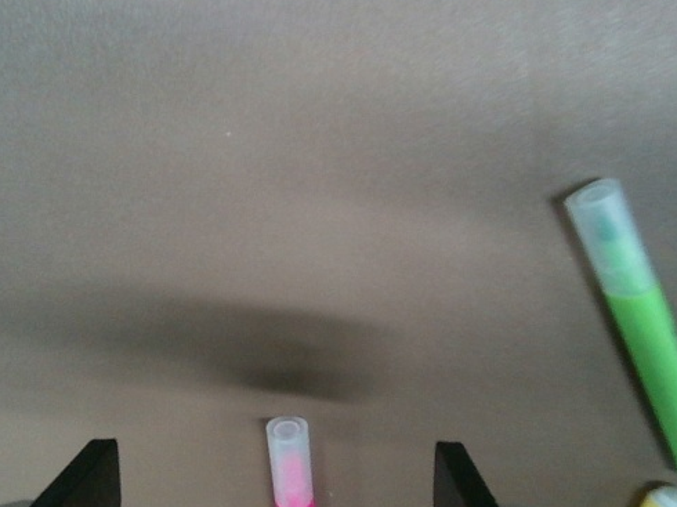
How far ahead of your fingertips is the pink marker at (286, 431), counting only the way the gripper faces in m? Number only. 0.037
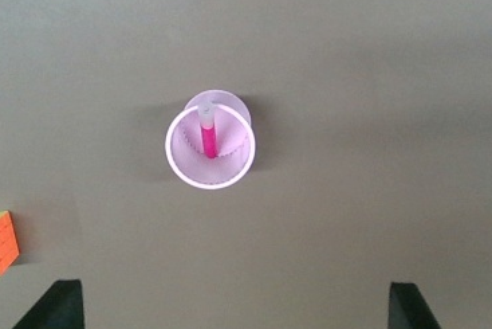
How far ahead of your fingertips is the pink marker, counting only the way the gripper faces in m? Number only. 0.355
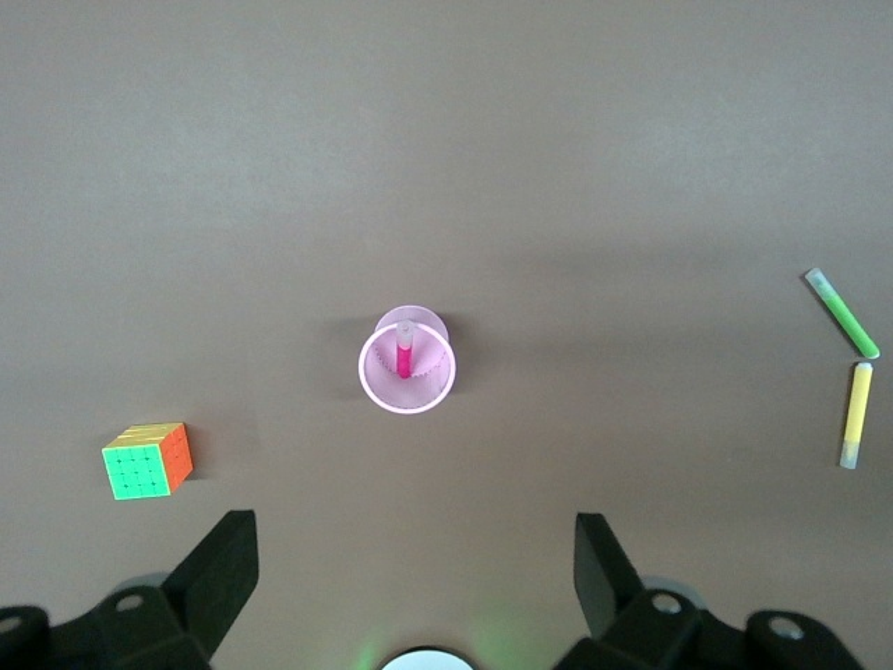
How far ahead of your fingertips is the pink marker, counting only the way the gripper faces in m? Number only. 0.336
